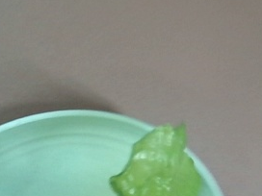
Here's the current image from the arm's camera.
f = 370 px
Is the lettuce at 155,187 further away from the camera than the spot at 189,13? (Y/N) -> N.
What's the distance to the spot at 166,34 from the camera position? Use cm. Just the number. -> 24.4
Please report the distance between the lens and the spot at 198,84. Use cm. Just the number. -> 24.9
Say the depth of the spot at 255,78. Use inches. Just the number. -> 10.3
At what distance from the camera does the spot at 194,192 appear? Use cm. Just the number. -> 16.7
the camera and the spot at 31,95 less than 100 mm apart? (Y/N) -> N.
